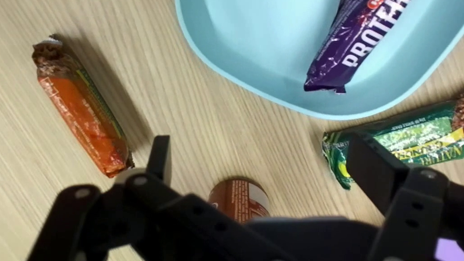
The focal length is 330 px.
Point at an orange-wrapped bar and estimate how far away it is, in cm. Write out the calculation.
Location: (82, 118)
Opposite edges: (63, 118), (100, 94)
Size in the image = √((100 − 63)² + (118 − 94)²) = 44 px
Physical size ≈ 3.6 cm
Depth = focal length × physical size ÷ size in the image = 330 × 3.6 ÷ 44 = 27.0 cm
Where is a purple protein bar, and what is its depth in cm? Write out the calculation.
Location: (369, 28)
Opposite edges: (339, 4), (388, 31)
Size in the image = √((388 − 339)² + (31 − 4)²) = 56 px
Physical size ≈ 3.6 cm
Depth = focal length × physical size ÷ size in the image = 330 × 3.6 ÷ 56 = 21.2 cm
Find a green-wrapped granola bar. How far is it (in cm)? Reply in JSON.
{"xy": [415, 140], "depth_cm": 24.4}
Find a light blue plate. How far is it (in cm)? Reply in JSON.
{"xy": [257, 19], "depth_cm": 24.9}
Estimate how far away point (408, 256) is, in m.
0.071
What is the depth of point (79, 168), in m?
0.320
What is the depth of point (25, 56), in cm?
28.7
